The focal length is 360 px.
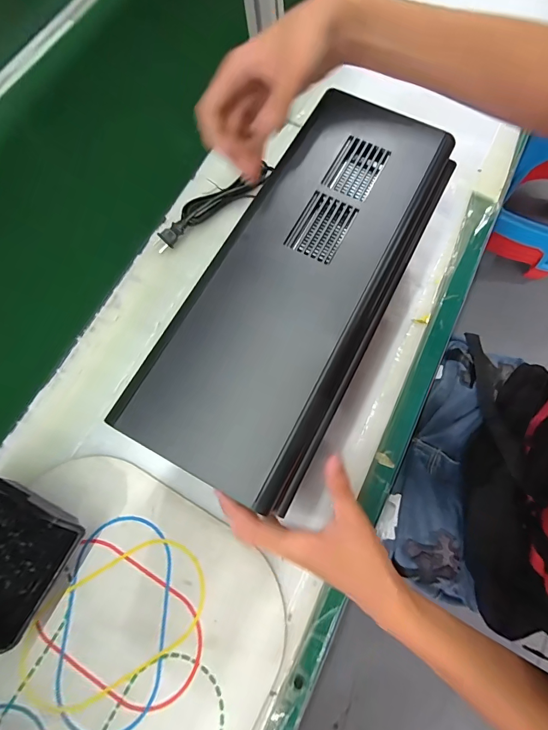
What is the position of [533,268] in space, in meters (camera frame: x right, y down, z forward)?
(0.887, -0.332, 1.145)

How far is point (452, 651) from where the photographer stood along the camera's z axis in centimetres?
30.3

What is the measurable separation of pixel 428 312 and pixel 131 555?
0.45m

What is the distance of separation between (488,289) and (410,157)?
44.47 inches

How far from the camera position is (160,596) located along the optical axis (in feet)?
1.34

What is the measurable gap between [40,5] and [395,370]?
1.31m

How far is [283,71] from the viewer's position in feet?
0.88

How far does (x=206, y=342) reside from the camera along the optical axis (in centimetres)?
28.3

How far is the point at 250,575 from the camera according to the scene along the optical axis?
0.41 metres

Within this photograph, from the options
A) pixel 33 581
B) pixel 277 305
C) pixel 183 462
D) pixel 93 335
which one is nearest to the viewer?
pixel 183 462

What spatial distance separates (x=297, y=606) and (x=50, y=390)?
1.236 ft

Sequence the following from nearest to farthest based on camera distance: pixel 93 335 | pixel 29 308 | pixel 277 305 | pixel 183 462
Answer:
1. pixel 183 462
2. pixel 277 305
3. pixel 93 335
4. pixel 29 308

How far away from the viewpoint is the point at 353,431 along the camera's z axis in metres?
0.43

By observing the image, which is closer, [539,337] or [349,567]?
[349,567]

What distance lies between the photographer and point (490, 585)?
40.7 centimetres

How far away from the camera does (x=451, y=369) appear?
537mm

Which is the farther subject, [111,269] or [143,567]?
[111,269]

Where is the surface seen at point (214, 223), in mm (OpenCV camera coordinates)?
(-83, -204, 507)

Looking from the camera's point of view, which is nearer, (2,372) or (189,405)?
(189,405)

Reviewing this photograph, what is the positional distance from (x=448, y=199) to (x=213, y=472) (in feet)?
1.62

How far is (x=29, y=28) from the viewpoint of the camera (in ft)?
3.09

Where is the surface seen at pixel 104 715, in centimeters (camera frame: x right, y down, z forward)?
(-15.9, 33.2, 39.0)

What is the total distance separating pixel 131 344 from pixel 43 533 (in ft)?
0.72
